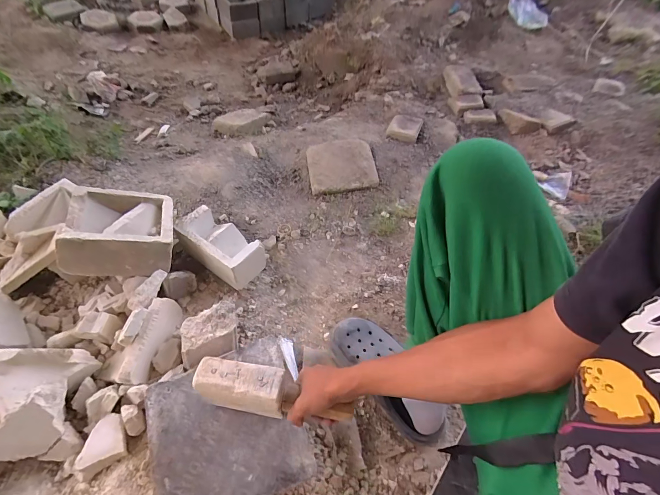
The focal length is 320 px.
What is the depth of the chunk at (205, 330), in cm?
64.1
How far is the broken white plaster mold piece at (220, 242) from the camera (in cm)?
78.2
